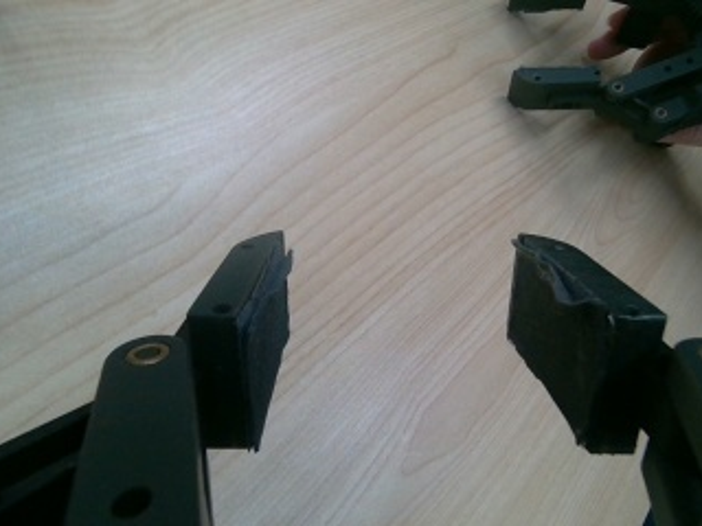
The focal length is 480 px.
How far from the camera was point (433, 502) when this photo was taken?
18.3cm

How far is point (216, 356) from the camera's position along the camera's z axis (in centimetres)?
7.5

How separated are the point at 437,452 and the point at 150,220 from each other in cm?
13.7

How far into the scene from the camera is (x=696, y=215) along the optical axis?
336 mm

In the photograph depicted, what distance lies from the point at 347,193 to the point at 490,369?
3.94 inches

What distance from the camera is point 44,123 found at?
5.48 inches

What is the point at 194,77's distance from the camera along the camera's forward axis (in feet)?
0.542

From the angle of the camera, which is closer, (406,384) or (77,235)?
(77,235)

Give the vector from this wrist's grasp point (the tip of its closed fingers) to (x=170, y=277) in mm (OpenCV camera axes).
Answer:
(-67, -3, 36)

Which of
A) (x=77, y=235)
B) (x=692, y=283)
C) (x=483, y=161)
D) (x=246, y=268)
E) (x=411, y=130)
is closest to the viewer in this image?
(x=246, y=268)

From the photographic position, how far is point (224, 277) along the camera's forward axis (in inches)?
3.43

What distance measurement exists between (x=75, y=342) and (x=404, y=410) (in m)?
0.116

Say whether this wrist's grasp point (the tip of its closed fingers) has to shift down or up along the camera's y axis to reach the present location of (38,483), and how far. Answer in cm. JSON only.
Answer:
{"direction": "down", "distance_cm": 2.1}

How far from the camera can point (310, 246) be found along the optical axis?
0.579 ft

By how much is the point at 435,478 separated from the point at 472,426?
28mm

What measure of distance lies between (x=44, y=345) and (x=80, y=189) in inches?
1.80

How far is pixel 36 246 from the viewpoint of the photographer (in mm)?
133

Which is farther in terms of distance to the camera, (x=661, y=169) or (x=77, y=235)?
(x=661, y=169)

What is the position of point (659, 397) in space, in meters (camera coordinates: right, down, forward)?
(0.046, 0.020, 0.071)

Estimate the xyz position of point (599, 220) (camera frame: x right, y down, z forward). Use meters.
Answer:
(0.144, -0.025, 0.274)

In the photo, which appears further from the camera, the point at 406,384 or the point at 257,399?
the point at 406,384

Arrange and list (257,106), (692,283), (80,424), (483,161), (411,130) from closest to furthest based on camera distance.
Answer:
(80,424)
(257,106)
(411,130)
(483,161)
(692,283)

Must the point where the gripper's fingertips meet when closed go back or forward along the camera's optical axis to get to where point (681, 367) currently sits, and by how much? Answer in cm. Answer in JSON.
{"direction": "back", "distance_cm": 4.8}

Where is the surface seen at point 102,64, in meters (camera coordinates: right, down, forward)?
(-0.079, -0.063, 0.150)

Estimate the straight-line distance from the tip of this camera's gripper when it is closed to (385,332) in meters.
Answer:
0.076

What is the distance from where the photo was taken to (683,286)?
1.013 ft

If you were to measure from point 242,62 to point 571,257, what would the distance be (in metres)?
0.139
